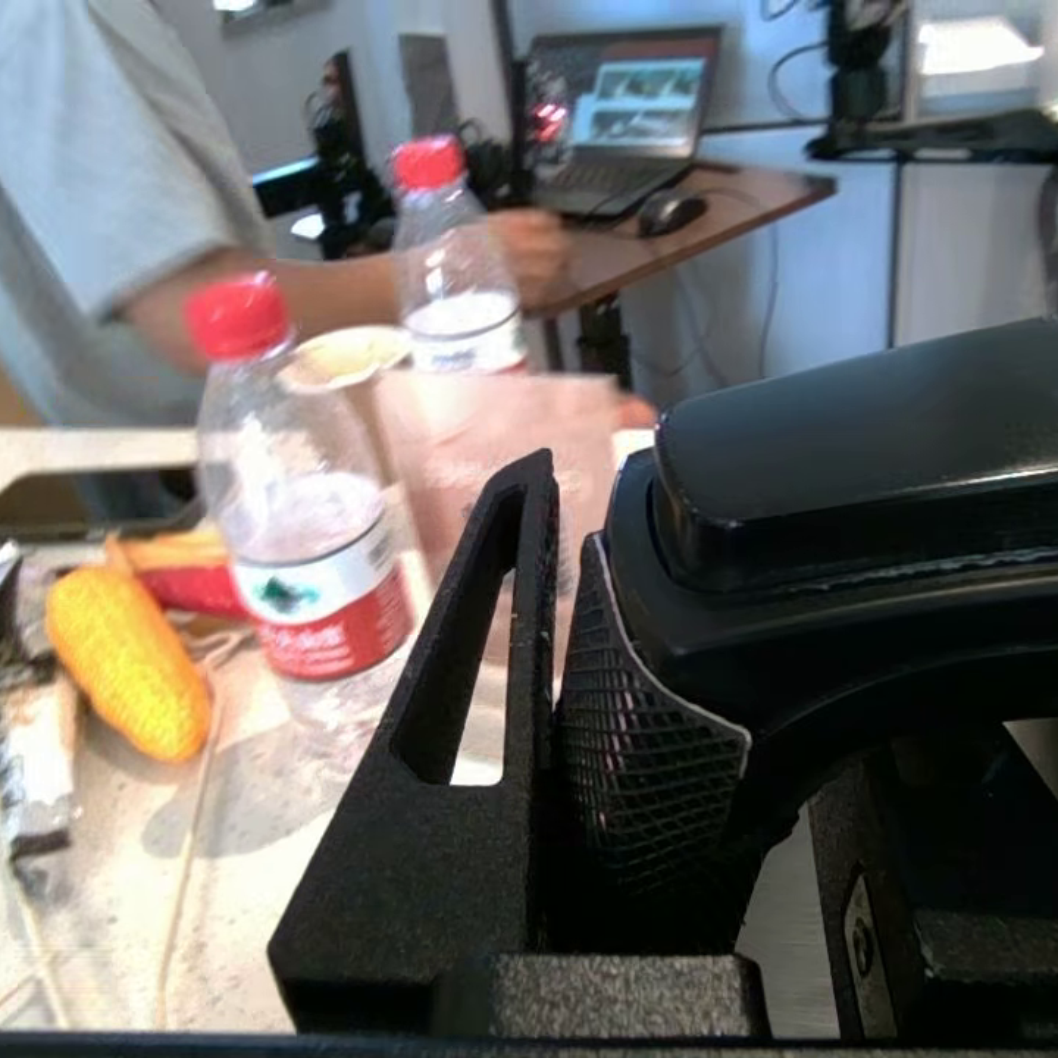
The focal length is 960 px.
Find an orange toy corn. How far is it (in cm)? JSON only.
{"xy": [108, 629], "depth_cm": 44.8}
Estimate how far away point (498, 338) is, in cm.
51.2
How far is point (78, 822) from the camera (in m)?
0.410
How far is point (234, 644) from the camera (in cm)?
49.3
